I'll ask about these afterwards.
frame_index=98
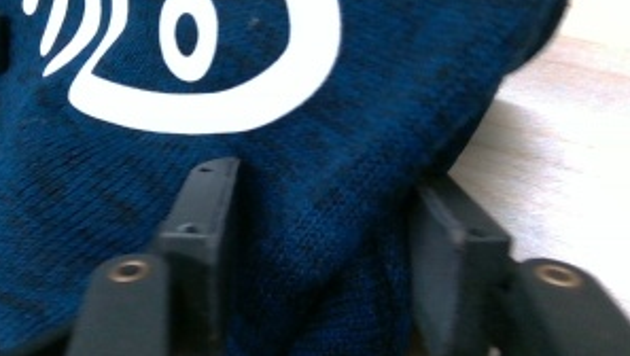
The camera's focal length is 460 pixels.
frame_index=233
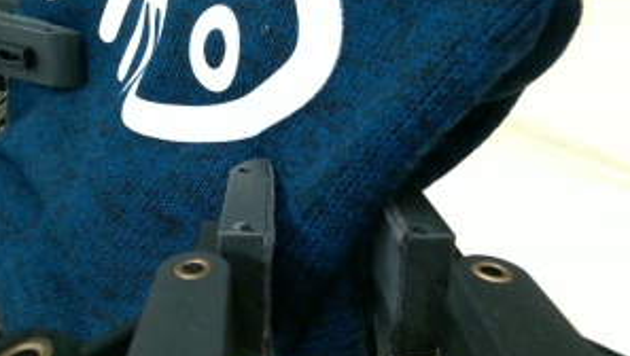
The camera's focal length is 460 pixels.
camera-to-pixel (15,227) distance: 6.1 inches
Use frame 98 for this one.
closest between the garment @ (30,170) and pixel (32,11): the garment @ (30,170)
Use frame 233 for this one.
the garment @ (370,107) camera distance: 3.2 inches
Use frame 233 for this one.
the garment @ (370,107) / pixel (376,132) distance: 0.2 inches
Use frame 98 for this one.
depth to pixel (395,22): 3.4 inches
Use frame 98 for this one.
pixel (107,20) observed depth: 5.1 inches
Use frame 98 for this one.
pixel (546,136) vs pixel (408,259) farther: pixel (546,136)
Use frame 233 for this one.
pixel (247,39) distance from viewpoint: 4.0 inches
